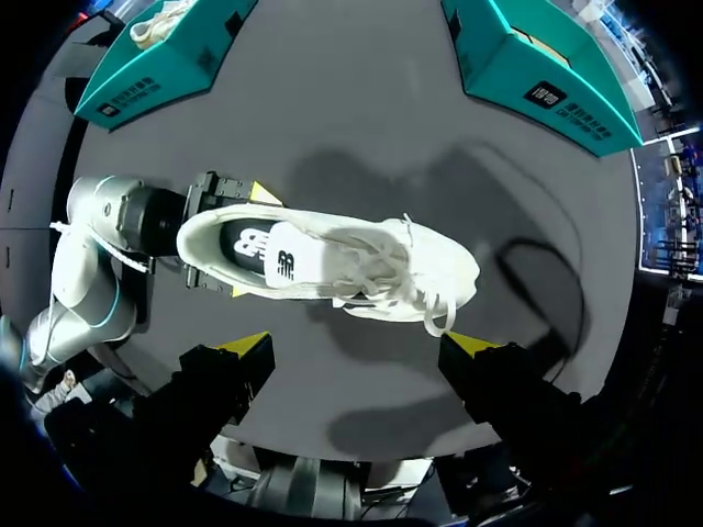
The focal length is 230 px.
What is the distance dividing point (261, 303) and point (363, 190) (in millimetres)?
186

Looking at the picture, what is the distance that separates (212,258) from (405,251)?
174 millimetres

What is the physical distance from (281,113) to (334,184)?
5.06 inches

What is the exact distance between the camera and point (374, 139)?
0.855ft

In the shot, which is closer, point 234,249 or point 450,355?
point 450,355

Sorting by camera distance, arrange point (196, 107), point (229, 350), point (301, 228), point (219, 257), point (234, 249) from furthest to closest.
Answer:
point (196, 107)
point (234, 249)
point (219, 257)
point (301, 228)
point (229, 350)

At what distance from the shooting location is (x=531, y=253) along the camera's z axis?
0.268 meters

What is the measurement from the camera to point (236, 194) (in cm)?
22.3

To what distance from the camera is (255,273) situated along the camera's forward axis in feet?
0.739

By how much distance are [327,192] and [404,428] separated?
1.191 ft

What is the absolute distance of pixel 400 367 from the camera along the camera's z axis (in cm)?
27.6

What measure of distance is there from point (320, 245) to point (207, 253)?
10.6 cm

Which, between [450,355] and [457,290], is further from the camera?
[457,290]

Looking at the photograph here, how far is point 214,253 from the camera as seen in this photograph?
0.648 ft

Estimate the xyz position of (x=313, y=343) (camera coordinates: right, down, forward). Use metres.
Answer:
(-0.054, 0.113, 0.274)

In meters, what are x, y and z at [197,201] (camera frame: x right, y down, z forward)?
(-0.173, -0.056, 0.206)

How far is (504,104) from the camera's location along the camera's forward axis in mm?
246

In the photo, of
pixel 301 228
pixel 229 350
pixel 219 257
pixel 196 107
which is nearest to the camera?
pixel 229 350

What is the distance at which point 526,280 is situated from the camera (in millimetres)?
270

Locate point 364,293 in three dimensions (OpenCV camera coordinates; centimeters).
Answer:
(0.6, 3.3, 18.6)

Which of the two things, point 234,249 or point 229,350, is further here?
point 234,249

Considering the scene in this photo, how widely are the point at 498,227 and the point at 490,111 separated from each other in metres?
0.176

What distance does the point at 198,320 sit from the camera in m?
0.273
